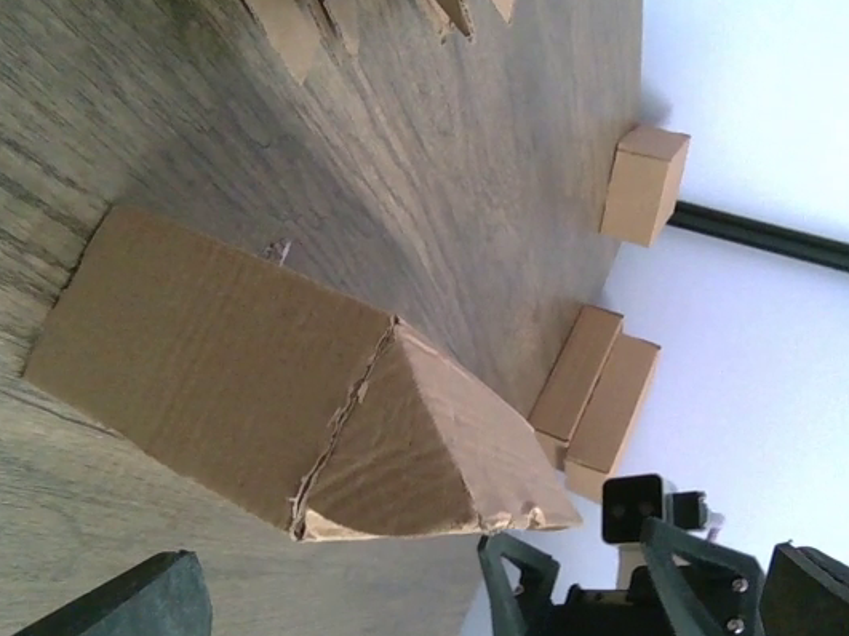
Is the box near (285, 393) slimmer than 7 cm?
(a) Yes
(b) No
(a) Yes
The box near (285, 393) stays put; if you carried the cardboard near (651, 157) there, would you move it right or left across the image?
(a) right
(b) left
(b) left
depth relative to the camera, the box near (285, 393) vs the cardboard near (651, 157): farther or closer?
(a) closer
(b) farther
(a) closer
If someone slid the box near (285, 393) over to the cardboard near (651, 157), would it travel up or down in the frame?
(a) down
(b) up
(b) up
